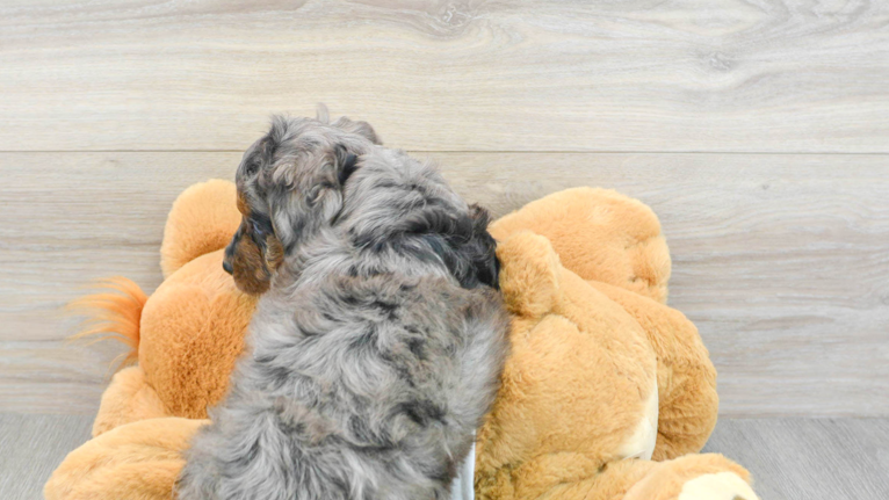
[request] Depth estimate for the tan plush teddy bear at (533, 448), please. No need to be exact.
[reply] 66 centimeters
